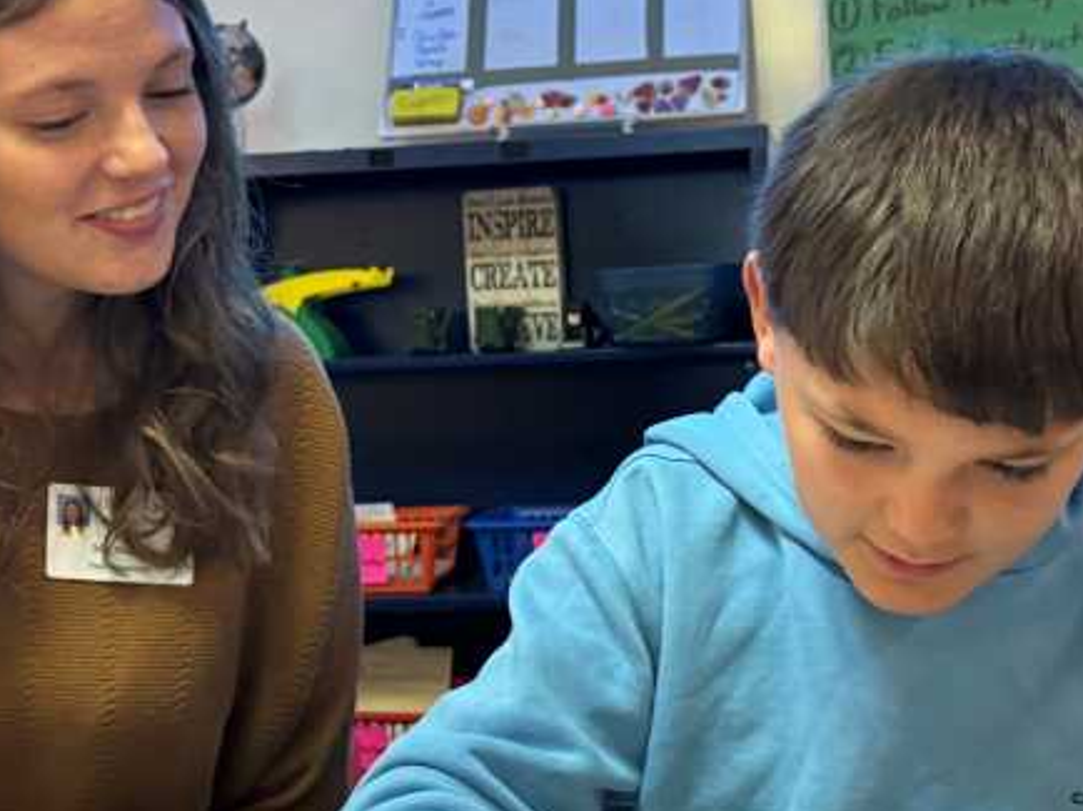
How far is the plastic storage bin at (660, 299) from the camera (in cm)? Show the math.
Edge pixels: (593, 308), (743, 300)
Actual size ≈ 21.1 cm
Size in pixels = √((743 - 593)² + (308 - 300)²) = 150 px
Focal length ≈ 1650 px
Depth = focal length × actual size / size in pixels = 1650 × 21.1 / 150 = 232.1 cm
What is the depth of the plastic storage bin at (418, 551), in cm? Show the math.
Edge pixels: (356, 543), (459, 543)
Actual size ≈ 14.9 cm
Size in pixels = 459 - 356 = 103 px
Depth = focal length × actual size / size in pixels = 1650 × 14.9 / 103 = 238.7 cm
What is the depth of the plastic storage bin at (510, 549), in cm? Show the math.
Edge pixels: (566, 505), (497, 594)
Actual size ≈ 16.3 cm
Size in pixels = √((566 - 497)² + (594 - 505)²) = 113 px
Depth = focal length × actual size / size in pixels = 1650 × 16.3 / 113 = 238.0 cm
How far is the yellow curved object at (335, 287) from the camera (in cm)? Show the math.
Edge pixels: (270, 303), (392, 268)
Actual size ≈ 19.6 cm
Size in pixels = √((392 - 270)² + (303 - 268)²) = 127 px
Depth = focal length × actual size / size in pixels = 1650 × 19.6 / 127 = 254.6 cm
